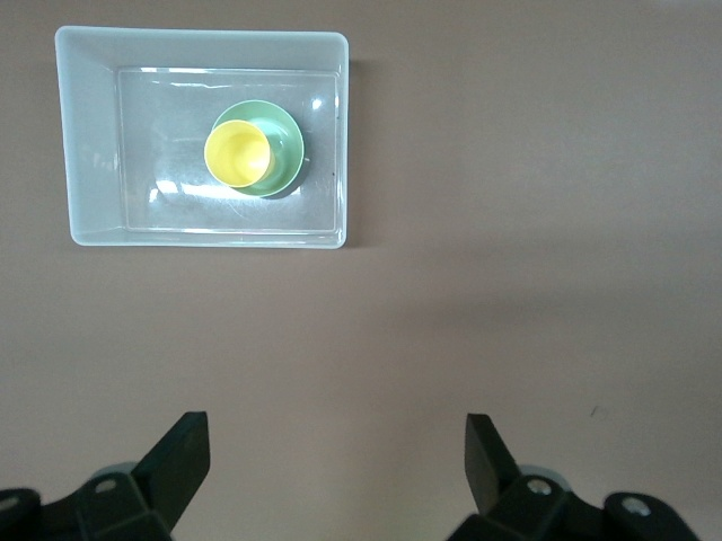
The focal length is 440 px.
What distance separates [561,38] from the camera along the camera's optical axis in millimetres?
582

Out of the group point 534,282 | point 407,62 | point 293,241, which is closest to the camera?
point 293,241

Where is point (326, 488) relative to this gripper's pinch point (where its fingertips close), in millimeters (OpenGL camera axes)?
(-47, -262, -496)

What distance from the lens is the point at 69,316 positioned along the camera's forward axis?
61.1 centimetres

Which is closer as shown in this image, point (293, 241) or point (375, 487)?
point (293, 241)

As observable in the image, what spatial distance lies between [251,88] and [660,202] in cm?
59.2

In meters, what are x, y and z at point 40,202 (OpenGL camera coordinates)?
(-0.441, 0.099, -0.589)

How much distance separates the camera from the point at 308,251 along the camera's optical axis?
2.003 feet

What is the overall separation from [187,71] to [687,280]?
761 mm

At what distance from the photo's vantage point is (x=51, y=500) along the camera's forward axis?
2.129 ft

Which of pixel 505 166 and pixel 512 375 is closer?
pixel 505 166

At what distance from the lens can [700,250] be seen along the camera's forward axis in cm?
62.9

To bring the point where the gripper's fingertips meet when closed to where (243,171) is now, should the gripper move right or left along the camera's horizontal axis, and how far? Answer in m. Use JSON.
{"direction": "left", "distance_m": 0.136}

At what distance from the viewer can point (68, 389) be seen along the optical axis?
626 mm

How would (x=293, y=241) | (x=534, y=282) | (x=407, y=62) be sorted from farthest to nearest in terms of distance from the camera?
(x=534, y=282)
(x=407, y=62)
(x=293, y=241)

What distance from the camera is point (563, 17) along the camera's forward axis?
579 mm

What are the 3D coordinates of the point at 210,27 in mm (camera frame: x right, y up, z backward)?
(-202, 325, -568)

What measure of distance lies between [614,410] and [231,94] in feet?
2.356

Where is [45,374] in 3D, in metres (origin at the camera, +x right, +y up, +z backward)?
(-0.458, -0.143, -0.622)

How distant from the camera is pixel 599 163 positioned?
0.607 meters

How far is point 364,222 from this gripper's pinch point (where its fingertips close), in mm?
464

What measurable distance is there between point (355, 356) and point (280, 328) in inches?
4.56

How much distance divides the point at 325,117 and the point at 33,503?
0.556m

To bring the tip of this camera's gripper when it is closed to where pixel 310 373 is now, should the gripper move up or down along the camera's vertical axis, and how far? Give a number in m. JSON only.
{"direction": "down", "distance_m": 0.080}

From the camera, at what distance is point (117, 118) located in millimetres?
577

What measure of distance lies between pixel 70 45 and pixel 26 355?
0.423 meters

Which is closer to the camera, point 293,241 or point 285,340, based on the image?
point 293,241
